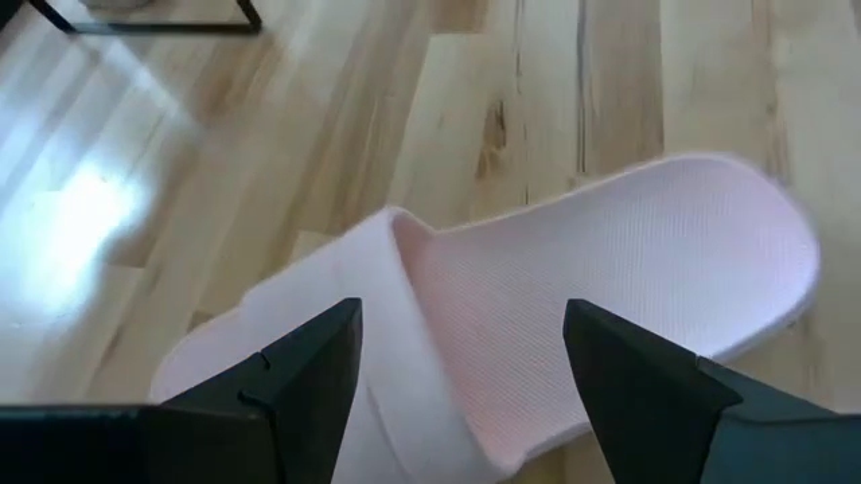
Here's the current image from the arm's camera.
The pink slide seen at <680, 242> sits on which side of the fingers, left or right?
right

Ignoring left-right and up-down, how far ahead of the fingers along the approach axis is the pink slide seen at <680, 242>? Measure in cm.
4.9

